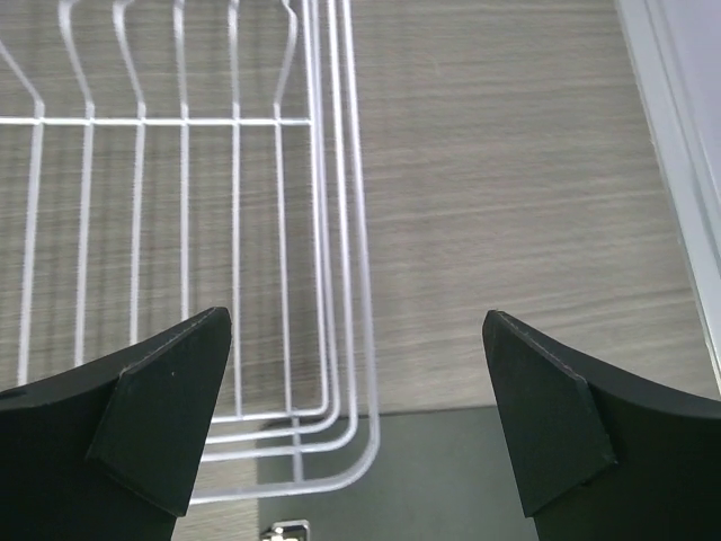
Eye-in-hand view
the dish rack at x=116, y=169 left/right of gripper = left
camera range to the dish rack (cm) = 30.0
